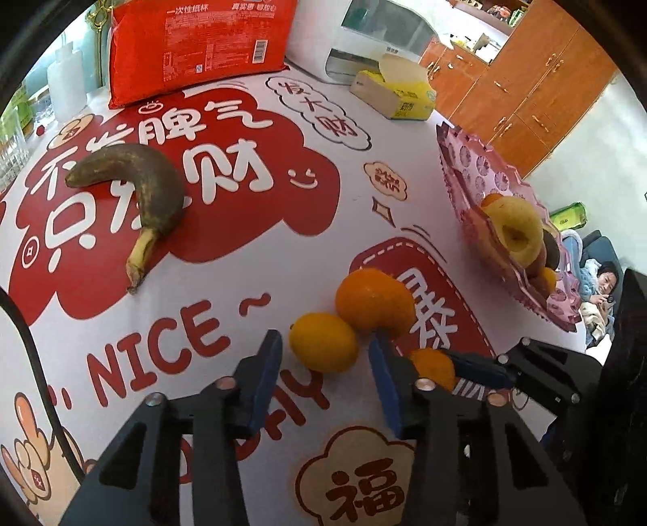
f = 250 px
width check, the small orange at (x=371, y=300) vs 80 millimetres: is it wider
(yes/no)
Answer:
No
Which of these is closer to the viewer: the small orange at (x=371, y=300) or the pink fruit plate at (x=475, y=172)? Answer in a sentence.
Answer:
Of the pink fruit plate at (x=475, y=172) and the small orange at (x=371, y=300), the one nearer the lens is the small orange.
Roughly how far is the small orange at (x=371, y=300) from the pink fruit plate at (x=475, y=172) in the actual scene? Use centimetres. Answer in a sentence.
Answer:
Measured in 3D, the distance from the small orange at (x=371, y=300) to the pink fruit plate at (x=475, y=172) is 28.4 centimetres.
